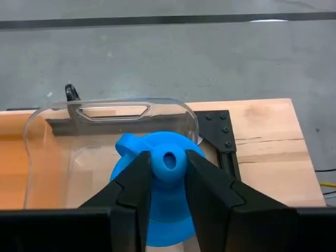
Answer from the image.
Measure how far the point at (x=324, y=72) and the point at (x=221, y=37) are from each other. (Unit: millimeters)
around 698 millimeters
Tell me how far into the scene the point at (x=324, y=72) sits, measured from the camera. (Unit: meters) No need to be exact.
around 1.54 meters
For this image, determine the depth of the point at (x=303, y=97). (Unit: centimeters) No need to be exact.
around 145 centimeters
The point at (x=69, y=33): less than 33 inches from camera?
no
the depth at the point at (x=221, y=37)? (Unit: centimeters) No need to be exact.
around 158 centimeters
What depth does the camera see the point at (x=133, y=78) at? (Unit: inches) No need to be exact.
around 55 inches
